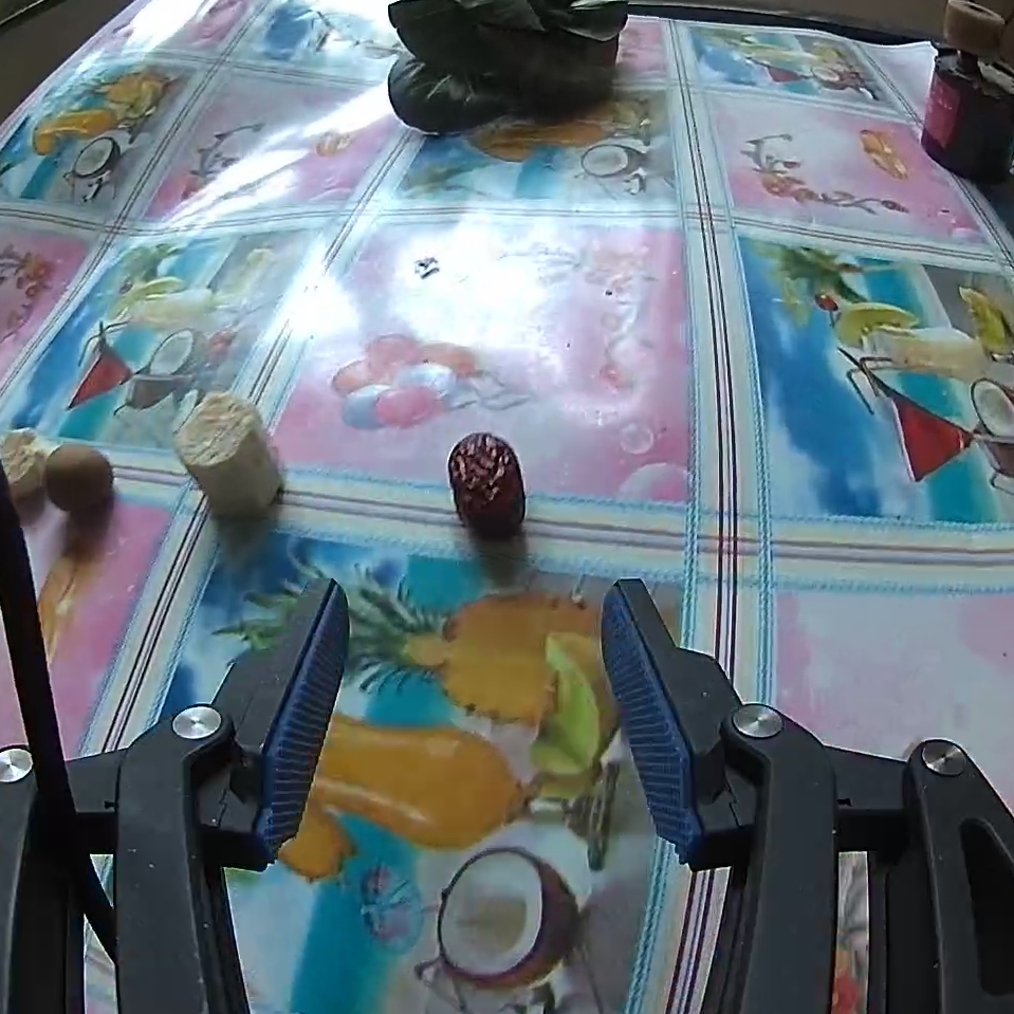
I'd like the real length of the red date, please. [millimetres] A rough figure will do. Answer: 28
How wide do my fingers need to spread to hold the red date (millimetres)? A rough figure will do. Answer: 18
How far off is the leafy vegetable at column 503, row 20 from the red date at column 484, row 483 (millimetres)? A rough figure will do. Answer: 263
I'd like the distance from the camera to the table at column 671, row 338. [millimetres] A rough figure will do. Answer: 203
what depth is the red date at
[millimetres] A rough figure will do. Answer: 160
